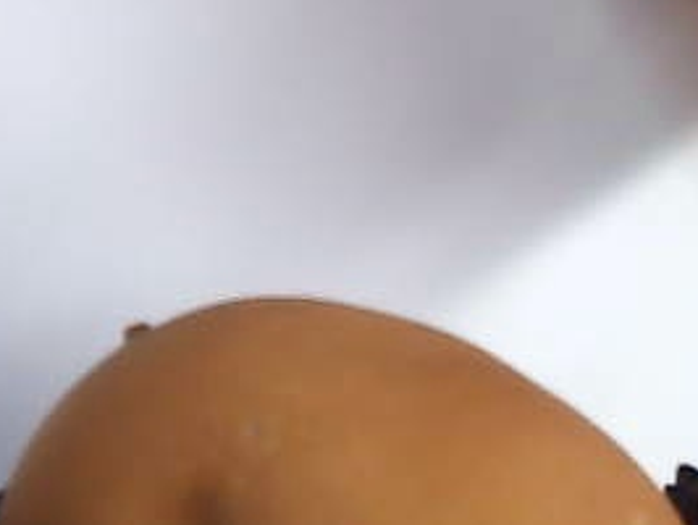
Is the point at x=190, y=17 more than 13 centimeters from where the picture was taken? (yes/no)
yes
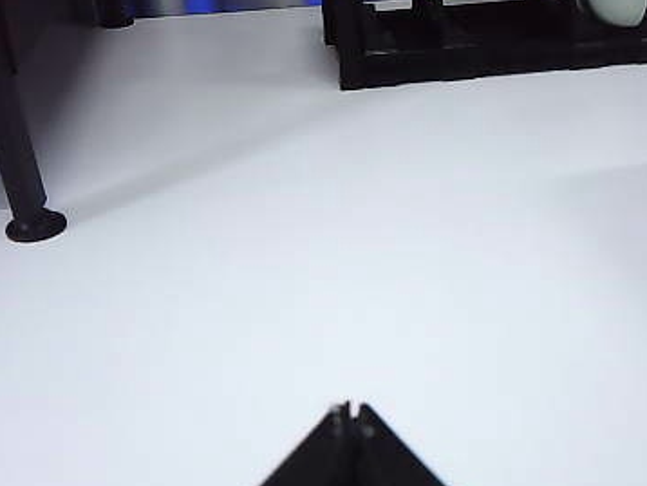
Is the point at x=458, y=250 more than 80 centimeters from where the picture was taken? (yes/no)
no
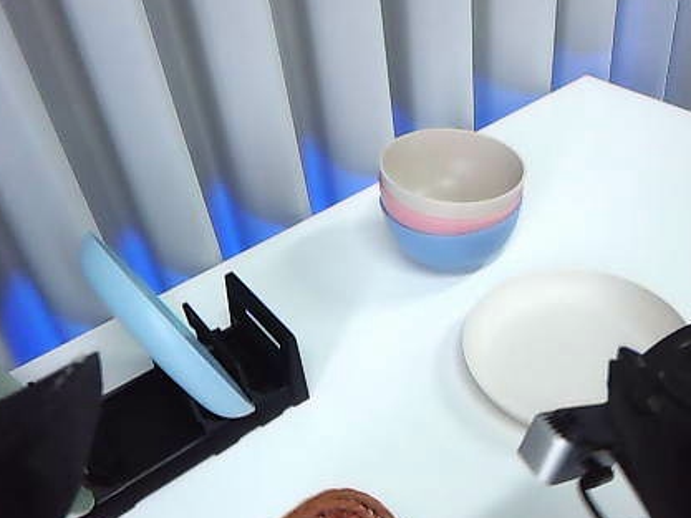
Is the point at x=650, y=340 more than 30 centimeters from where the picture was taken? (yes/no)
yes
